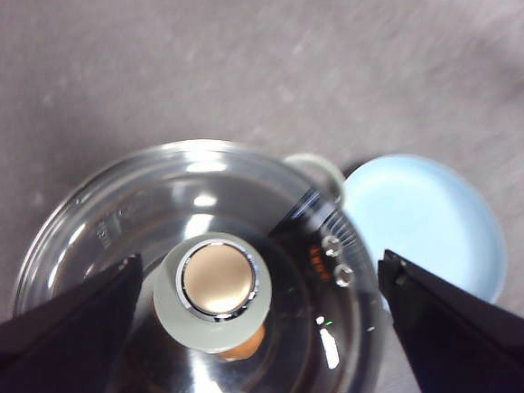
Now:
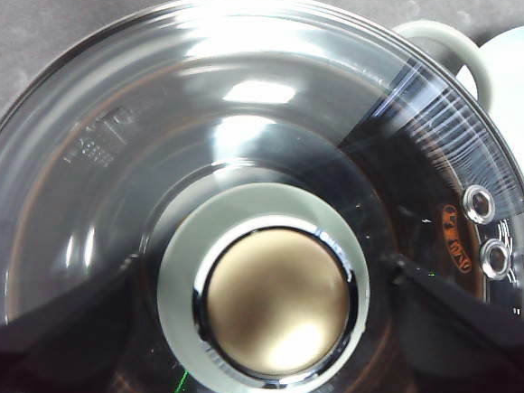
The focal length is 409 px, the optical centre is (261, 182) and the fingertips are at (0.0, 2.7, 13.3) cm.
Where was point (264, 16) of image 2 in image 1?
[212, 153]
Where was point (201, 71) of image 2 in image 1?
[174, 184]
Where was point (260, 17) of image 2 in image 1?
[210, 153]
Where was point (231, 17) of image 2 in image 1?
[194, 154]
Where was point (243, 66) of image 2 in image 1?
[201, 178]
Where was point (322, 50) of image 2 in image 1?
[250, 173]
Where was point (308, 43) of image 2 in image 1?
[241, 169]
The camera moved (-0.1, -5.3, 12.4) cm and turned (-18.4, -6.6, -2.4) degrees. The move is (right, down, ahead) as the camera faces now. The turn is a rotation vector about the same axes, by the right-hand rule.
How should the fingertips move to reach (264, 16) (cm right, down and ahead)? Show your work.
In image 1: (212, 153)
Lens distortion: small
With the camera's turn undone = (212, 153) rotated by (18.4, 6.6, 2.4) degrees = (262, 12)
Parallax in y = 12 - 16 = -4 px, too small to triangulate
Depth by eye ~ 16.0 cm
Right of the camera = (x - centre x) * depth / focal length = (264 - 261) * 16.0 / 409 = 0.1 cm
Down from the camera = (y - centre y) * depth / focal length = (16 - 182) * 16.0 / 409 = -6.5 cm
Offset = (right, down, depth) - fingertips = (0.1, -6.5, 16.0) - (0.0, 2.7, 13.3) = (0.1, -9.2, 2.7) cm
Between the fingers? no
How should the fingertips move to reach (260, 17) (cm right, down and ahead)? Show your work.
In image 1: (210, 153)
Lens distortion: small
With the camera's turn undone = (210, 153) rotated by (18.4, 6.6, 2.4) degrees = (260, 12)
Parallax in y = 12 - 17 = -5 px, too small to triangulate
Depth by eye ~ 15.9 cm
Right of the camera = (x - centre x) * depth / focal length = (260 - 261) * 15.9 / 409 = 0.0 cm
Down from the camera = (y - centre y) * depth / focal length = (17 - 182) * 15.9 / 409 = -6.4 cm
Offset = (right, down, depth) - fingertips = (0.0, -6.4, 15.9) - (0.0, 2.7, 13.3) = (0.0, -9.1, 2.6) cm
Between the fingers? no
